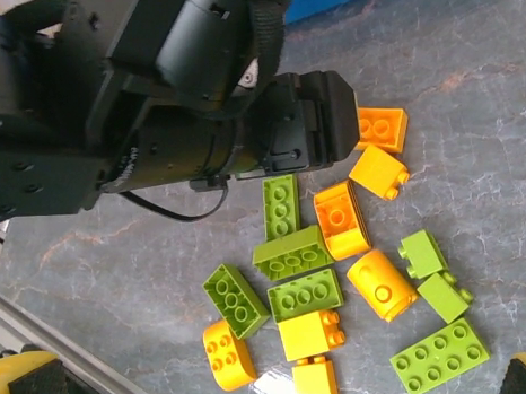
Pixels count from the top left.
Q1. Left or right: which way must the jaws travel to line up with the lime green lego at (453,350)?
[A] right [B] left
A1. [A]

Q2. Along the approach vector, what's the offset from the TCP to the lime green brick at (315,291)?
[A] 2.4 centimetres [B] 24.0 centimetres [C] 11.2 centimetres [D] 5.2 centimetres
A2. [B]

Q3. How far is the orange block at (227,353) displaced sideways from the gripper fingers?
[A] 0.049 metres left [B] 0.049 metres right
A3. [A]

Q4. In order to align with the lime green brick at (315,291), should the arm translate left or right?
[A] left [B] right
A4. [B]

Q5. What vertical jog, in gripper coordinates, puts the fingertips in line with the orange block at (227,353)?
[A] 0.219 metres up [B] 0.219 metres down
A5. [B]

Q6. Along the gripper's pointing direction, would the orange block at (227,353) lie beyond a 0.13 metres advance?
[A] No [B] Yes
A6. [B]

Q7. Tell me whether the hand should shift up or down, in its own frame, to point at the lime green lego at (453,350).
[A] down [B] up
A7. [A]

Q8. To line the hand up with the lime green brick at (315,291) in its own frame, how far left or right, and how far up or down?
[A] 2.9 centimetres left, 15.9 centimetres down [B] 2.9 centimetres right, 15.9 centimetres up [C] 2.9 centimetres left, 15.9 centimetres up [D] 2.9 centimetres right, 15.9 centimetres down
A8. [D]

